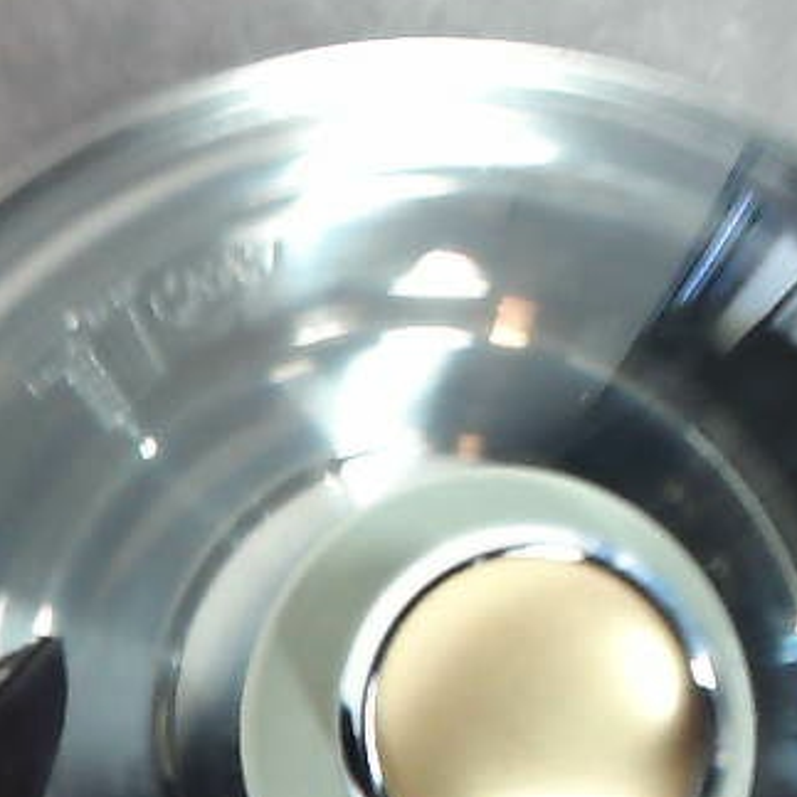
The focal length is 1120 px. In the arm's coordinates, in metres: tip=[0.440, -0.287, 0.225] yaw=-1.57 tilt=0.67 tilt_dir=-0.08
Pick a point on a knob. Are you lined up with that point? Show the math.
Knob: pixel (502, 721)
Going straight down, the gripper lands at: (450, 714)
Offset right in the image ≈ 0.006 m
Offset up in the image ≈ -0.001 m
Image right, in the arm's axes = (cos(yaw), sin(yaw)) = (cos(-1.57), sin(-1.57)) = (0.001, -1.000)
Image up, in the arm's axes = (-sin(yaw), cos(yaw)) = (1.000, 0.001)
Move = offset right · image right + offset up · image up = 0.006 · (0.001, -1.000) + (-0.001) · (1.000, 0.001) = (-0.001, -0.006) m
Target = tip + move = (0.440, -0.287) + (-0.001, -0.006) = (0.439, -0.293) m
Length of the move = √((-0.001)² + (-0.006)²) = 0.006 m
Lined up (within 0.02 m)? 0.006 < 0.02, so yes
